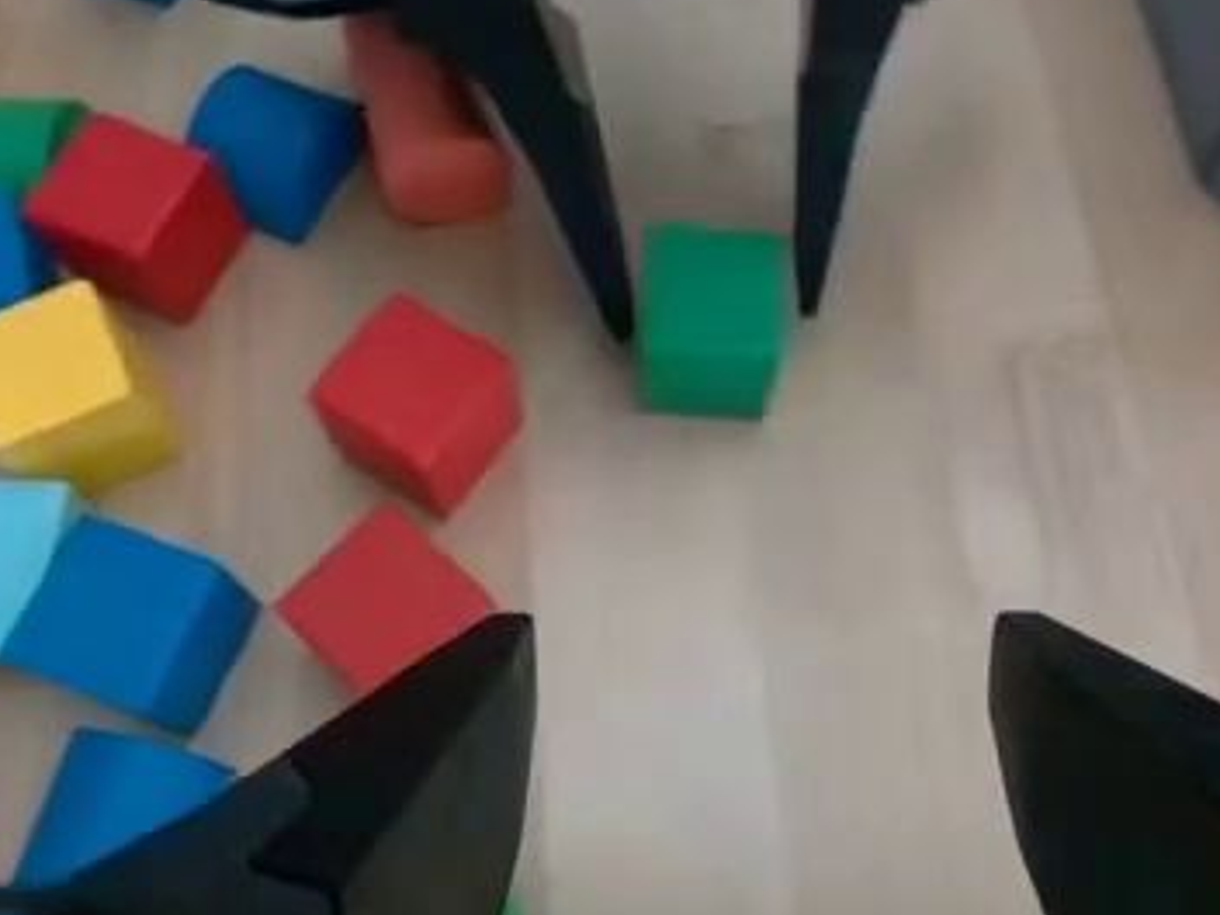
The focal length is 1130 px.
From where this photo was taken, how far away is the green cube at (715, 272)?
About 235 mm.
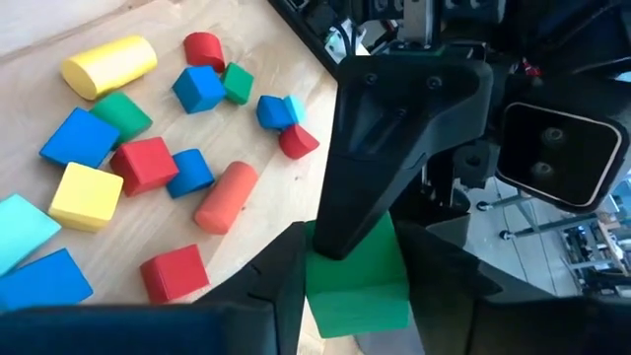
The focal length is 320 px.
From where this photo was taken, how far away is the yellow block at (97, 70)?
About 219 mm.
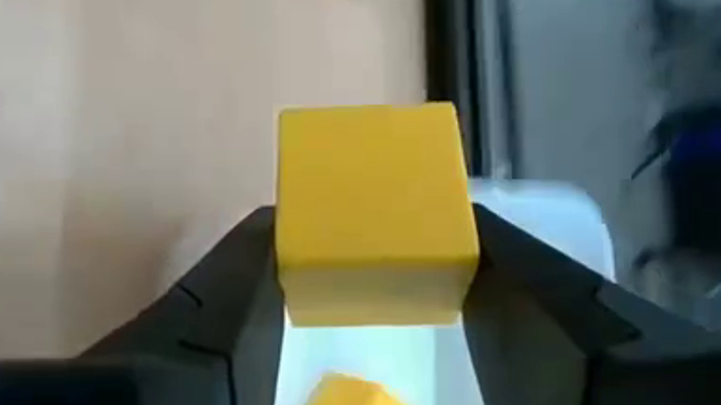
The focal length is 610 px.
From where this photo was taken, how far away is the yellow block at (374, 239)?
About 87 mm.
